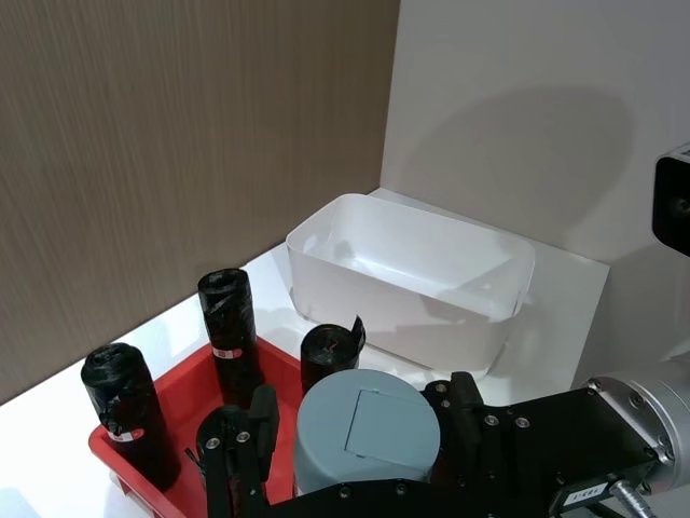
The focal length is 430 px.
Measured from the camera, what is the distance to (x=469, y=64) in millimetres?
752

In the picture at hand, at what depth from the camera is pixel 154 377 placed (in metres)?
0.499

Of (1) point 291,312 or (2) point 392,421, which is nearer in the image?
(2) point 392,421

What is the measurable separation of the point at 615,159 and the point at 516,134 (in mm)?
161

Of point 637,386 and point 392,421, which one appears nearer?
point 392,421

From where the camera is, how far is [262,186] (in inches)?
26.05

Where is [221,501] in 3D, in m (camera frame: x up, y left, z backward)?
(-0.082, 0.042, -0.140)

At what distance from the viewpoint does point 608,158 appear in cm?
68.7

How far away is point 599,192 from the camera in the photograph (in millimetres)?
714

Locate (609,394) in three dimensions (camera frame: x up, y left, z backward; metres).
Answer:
(-0.073, -0.135, -0.217)

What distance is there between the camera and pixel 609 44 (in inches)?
24.73

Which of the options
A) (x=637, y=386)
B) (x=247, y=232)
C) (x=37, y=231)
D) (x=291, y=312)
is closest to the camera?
(x=637, y=386)

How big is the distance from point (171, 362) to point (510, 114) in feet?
2.196

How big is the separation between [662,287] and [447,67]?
53.6 centimetres

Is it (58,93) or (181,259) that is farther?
(181,259)

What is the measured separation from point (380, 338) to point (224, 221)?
0.931 feet

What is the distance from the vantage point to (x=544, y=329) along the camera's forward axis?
0.598m

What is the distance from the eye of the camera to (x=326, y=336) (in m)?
0.338

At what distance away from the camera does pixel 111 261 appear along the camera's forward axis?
1.635 ft

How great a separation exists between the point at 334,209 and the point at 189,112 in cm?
24.4

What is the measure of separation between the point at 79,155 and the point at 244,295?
0.225m

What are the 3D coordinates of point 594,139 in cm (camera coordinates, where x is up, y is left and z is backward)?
(18.5, -40.4, -68.7)

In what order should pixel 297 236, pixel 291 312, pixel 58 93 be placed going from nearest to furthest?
pixel 58 93 → pixel 297 236 → pixel 291 312
